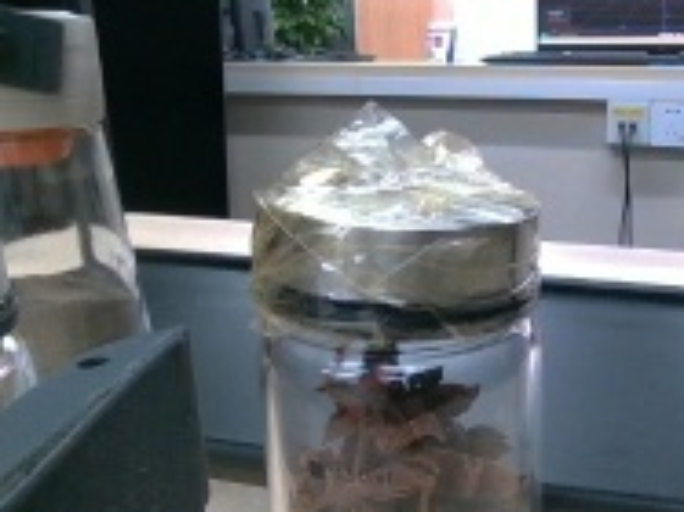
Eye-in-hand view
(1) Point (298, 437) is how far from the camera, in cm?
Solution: Roughly 17.9cm.
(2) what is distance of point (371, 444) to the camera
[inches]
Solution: Roughly 6.7in.
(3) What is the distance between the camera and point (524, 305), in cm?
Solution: Roughly 17.1cm.
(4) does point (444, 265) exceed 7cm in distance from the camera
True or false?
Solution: True.
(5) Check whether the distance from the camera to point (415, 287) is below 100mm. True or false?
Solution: False.
